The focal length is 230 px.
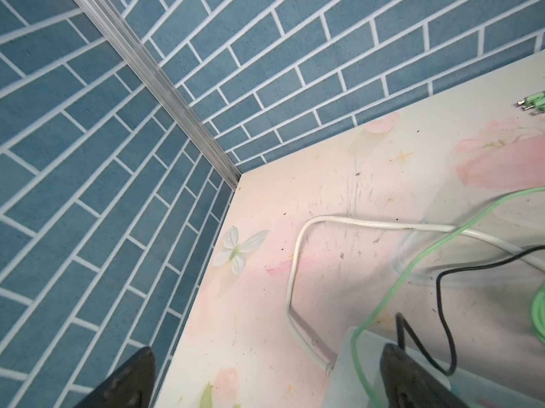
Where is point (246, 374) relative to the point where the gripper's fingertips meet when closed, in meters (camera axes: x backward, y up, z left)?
(-0.156, -0.123, 0.027)

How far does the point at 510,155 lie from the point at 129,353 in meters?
0.537

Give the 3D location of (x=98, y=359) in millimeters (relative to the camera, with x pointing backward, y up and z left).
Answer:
(-289, -197, 237)

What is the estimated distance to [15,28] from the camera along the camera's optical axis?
31.4 cm

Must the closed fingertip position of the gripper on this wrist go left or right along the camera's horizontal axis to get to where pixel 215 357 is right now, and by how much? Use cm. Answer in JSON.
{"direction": "left", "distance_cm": 7.1}

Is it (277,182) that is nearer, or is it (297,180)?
(297,180)

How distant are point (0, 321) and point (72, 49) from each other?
1.214 feet

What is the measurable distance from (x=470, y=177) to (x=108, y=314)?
490mm

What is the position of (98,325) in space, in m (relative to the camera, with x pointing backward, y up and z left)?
(-0.299, -0.158, 0.243)

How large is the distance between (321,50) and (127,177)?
0.382 metres

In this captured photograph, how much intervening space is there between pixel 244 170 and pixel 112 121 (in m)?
0.306

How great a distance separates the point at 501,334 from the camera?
0.168m

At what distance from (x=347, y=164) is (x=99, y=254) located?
0.401 meters

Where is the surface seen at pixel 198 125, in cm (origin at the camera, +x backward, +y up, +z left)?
(-53.2, 16.3, 17.1)

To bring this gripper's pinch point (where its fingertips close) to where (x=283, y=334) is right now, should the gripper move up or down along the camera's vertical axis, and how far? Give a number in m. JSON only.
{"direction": "down", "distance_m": 0.082}

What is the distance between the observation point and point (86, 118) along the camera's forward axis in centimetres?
35.6

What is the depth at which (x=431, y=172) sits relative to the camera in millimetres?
292

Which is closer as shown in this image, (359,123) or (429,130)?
(429,130)

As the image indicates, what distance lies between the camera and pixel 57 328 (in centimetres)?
26.4

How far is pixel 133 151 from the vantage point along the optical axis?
40.8 centimetres

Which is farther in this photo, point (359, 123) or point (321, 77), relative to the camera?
point (359, 123)

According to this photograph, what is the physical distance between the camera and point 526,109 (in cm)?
28.0

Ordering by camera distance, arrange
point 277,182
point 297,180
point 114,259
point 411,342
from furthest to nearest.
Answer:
point 277,182 > point 297,180 > point 114,259 > point 411,342

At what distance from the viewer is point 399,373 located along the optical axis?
0.075 metres

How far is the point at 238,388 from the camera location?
23.9cm

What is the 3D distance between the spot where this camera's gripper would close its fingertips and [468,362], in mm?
176

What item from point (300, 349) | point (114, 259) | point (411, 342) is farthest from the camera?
point (114, 259)
